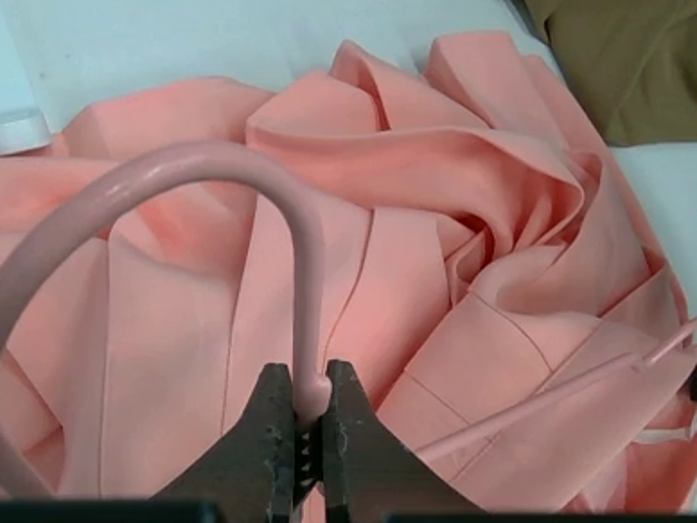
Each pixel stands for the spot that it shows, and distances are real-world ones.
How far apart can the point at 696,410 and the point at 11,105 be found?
0.347 meters

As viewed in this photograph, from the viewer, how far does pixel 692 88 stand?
0.502 m

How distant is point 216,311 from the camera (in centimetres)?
27.5

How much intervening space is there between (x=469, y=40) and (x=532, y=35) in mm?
79

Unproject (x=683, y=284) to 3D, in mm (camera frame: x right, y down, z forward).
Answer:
(205, 14, 435)

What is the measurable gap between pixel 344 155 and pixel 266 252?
78 mm

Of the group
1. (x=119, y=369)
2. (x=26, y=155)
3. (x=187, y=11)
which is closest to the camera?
(x=119, y=369)

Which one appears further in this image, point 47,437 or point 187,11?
point 187,11

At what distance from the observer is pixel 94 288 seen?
10.65 inches

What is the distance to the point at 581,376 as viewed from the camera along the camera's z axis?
0.894ft

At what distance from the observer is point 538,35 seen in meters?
0.495

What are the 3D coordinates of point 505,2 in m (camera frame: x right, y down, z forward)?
(0.109, -0.181, 0.499)

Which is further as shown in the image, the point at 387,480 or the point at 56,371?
the point at 56,371

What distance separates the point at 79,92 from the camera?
1.206 ft

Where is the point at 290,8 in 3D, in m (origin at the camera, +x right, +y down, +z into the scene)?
(-0.037, -0.157, 0.437)

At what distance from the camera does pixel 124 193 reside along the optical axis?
0.279 ft

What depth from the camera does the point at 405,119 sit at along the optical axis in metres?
0.368

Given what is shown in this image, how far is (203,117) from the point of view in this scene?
14.43 inches

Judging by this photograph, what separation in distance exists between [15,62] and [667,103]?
415mm

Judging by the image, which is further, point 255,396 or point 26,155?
point 26,155

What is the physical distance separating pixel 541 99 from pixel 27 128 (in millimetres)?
293

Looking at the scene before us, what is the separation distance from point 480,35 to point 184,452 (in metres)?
0.320

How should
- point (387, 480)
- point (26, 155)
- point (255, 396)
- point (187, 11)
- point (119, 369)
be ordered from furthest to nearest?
point (187, 11), point (26, 155), point (119, 369), point (255, 396), point (387, 480)
